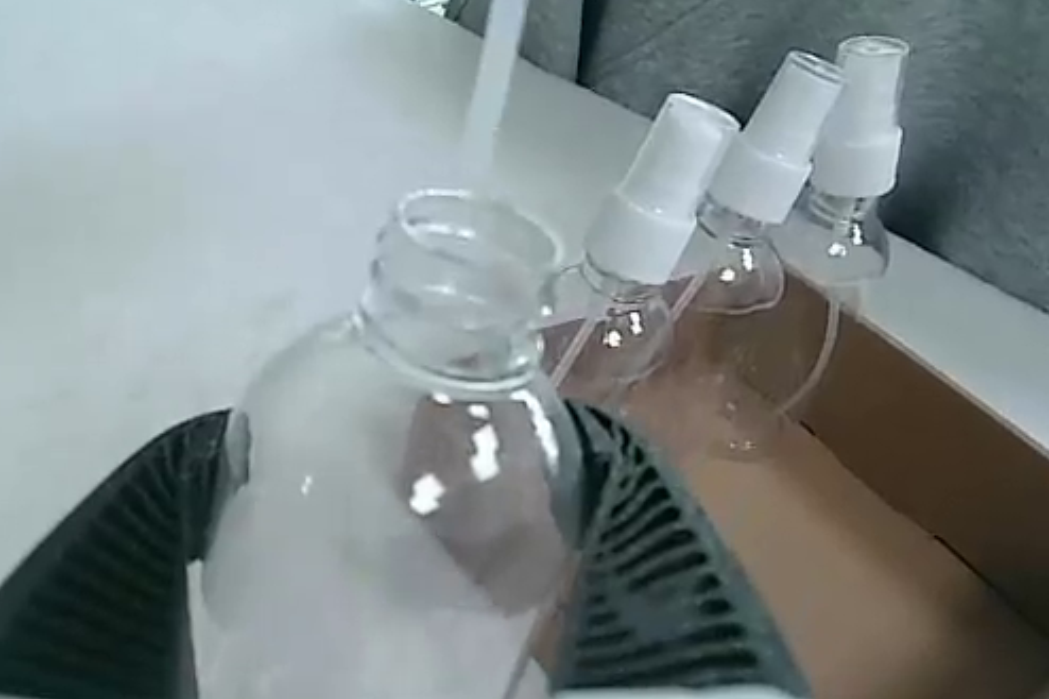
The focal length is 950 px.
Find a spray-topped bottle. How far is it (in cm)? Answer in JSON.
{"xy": [831, 239], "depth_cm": 29.8}
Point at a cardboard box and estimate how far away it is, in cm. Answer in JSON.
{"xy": [897, 525], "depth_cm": 33.1}
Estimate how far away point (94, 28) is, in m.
0.554
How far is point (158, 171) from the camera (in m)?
0.450
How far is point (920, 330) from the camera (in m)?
0.428
